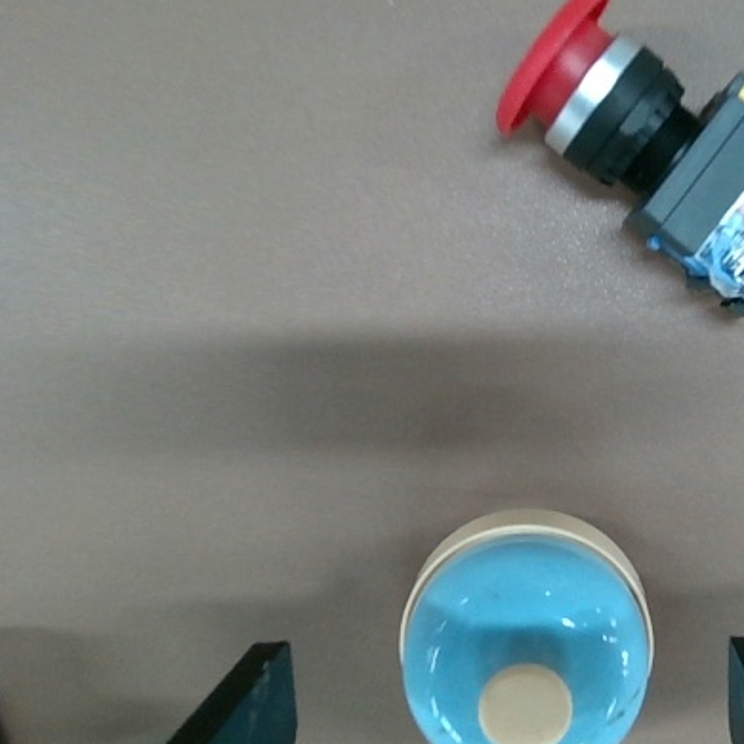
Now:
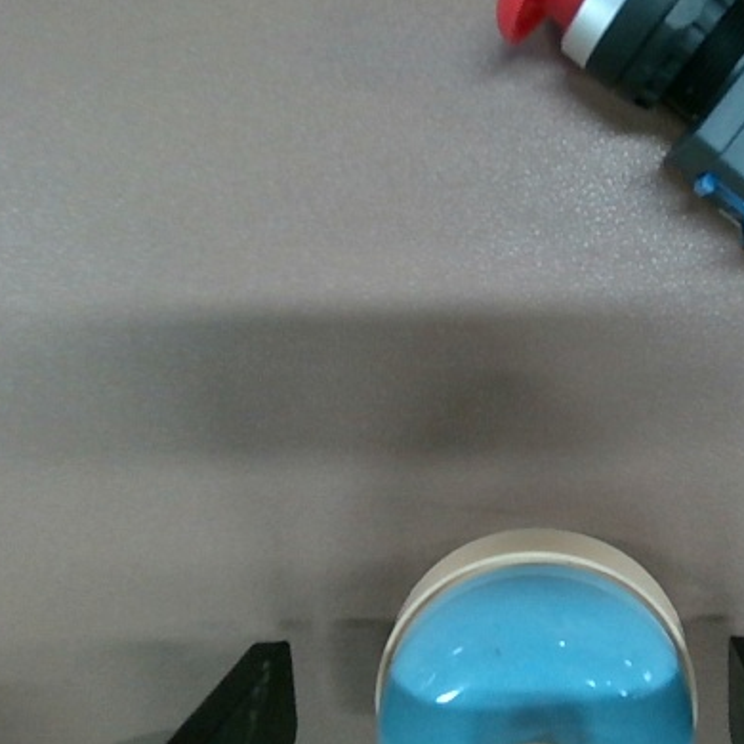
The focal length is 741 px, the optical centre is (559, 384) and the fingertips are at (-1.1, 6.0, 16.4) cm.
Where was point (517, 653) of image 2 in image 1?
[512, 600]
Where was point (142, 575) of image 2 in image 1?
[211, 547]
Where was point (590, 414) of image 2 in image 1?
[569, 418]
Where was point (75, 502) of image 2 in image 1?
[157, 489]
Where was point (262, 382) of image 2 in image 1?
[309, 393]
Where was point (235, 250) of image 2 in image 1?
[290, 289]
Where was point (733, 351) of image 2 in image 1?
[680, 368]
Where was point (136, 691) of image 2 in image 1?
[206, 641]
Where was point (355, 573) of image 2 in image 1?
[384, 543]
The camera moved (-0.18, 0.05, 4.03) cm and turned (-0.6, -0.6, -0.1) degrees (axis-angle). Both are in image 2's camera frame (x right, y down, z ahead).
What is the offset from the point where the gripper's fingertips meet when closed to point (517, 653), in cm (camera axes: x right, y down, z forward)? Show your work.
In image 1: (512, 600)
Lens distortion: small
With the camera's turn undone = (512, 600) rotated by (0.6, 0.6, 0.1) degrees = (520, 591)
Shift in y = 591 − 653 = -62 px
Pixels from centre = 591 − 384 = 207 px
Depth = (focal length × move down − pixels from centre × move ahead) / shift = (741 × 0.05 − 207 × 4.03) / (-62) = (37.05 − 834.21) / (-62) = -797.16 / (-62) = 12.9 cm
Right of the camera = (x − centre x) × depth / focal length = (517 − 559) × 12.9 / 741 = -0.7 cm
Down from the camera = (y − centre y) × depth / focal length = (653 − 384) × 12.9 / 741 = 4.7 cm
Offset = (right, down, depth) − fingertips = (-0.7, 4.7, 12.9) − (-1.1, 6.0, 16.4) = (0.4, -1.3, -3.5) cm
Between the fingers? maybe
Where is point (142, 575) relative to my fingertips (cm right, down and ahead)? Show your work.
In image 1: (211, 547)
Lens distortion: small
With the camera's turn undone = (211, 547) rotated by (0.6, 0.6, 0.1) degrees = (221, 538)
Shift in x = 221 − 142 = 79 px
Pixels from centre = 221 − 559 = -338 px
Depth = (focal length × move right − pixels from centre × move ahead) / shift = (741 × (-0.18) − (-338) × 4.03) / 79 = (-133.38 − (-1362.14)) / 79 = 1228.76 / 79 = 15.6 cm
Right of the camera = (x − centre x) × depth / focal length = (142 − 559) × 15.6 / 741 = -8.8 cm
Down from the camera = (y − centre y) × depth / focal length = (575 − 384) × 15.6 / 741 = 4.0 cm
Offset = (right, down, depth) − fingertips = (-8.8, 4.0, 15.6) − (-1.1, 6.0, 16.4) = (-7.7, -2.0, -0.8) cm
Between the fingers? no
